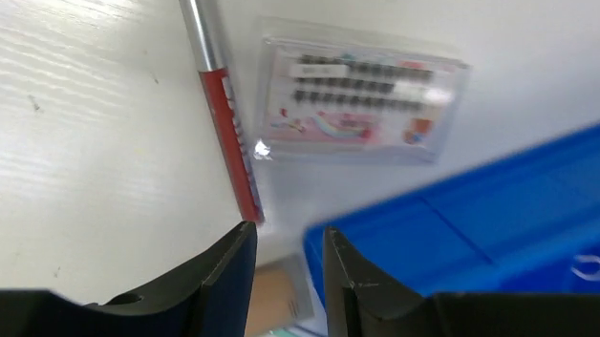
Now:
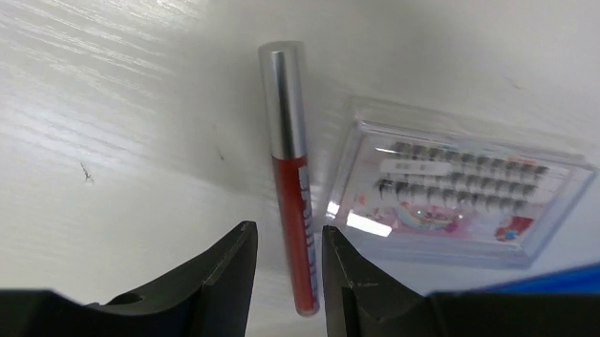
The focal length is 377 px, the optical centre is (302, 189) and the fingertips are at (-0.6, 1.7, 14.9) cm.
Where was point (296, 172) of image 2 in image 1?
[220, 82]
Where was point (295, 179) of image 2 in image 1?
[221, 90]
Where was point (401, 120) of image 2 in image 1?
[303, 36]
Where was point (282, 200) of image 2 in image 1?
[213, 112]
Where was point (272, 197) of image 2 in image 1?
[204, 113]
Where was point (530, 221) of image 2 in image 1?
[429, 123]
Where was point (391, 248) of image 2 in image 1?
[318, 159]
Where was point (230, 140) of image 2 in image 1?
[160, 64]
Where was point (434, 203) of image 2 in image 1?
[346, 111]
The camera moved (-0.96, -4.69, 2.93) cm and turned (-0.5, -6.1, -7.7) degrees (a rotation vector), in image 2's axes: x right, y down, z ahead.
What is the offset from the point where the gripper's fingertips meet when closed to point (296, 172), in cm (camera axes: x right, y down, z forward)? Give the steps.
Same point in image 1: (220, 82)
Lens distortion: small
Corrected for the turn = (220, 82) rotated by (0.5, 6.1, 7.7) degrees = (276, 73)
Shift in y = 73 - 172 = -99 px
Pixels from centre = 73 - 189 = -116 px
Depth = (focal length * move down - pixels from centre * move ahead) / shift = (377 * (-4.69) - (-116) * 2.93) / (-99) = (-1768.13 - (-339.88)) / (-99) = -1428.25 / (-99) = 14.4 cm
Right of the camera = (x - centre x) * depth / focal length = (296 - 302) * 14.4 / 377 = -0.2 cm
Down from the camera = (y - centre y) * depth / focal length = (172 - 189) * 14.4 / 377 = -0.6 cm
From the fingertips = (right, down, depth) - fingertips = (-0.2, -0.6, 14.4) - (-0.6, 1.7, 14.9) = (0.4, -2.3, -0.5) cm
Between the fingers? no
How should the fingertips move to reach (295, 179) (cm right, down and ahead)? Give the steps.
Same point in image 1: (221, 90)
Lens distortion: small
Corrected for the turn = (221, 90) rotated by (0.5, 6.1, 7.7) degrees = (276, 81)
Shift in y = 81 - 179 = -98 px
Pixels from centre = 81 - 189 = -108 px
Depth = (focal length * move down - pixels from centre * move ahead) / shift = (377 * (-4.69) - (-108) * 2.93) / (-98) = (-1768.13 - (-316.44)) / (-98) = -1451.69 / (-98) = 14.8 cm
Right of the camera = (x - centre x) * depth / focal length = (295 - 302) * 14.8 / 377 = -0.3 cm
Down from the camera = (y - centre y) * depth / focal length = (179 - 189) * 14.8 / 377 = -0.4 cm
From the fingertips = (right, down, depth) - fingertips = (-0.3, -0.4, 14.8) - (-0.6, 1.7, 14.9) = (0.3, -2.1, -0.1) cm
Between the fingers? maybe
